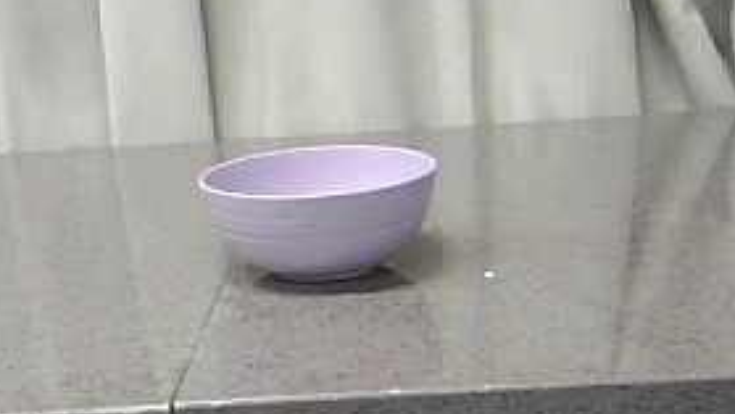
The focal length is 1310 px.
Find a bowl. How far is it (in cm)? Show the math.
Position in the image: (314, 214)
Opposite edges: (212, 213), (425, 213)
Span in the image = 425 - 212 = 213 px
Physical span ~ 11.6 cm
Distance from the camera = focal length * physical span / span in the image = 1310 * 11.6 / 213 = 71.3 cm
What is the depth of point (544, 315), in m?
0.650
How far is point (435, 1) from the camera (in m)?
1.157
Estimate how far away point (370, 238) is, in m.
0.696
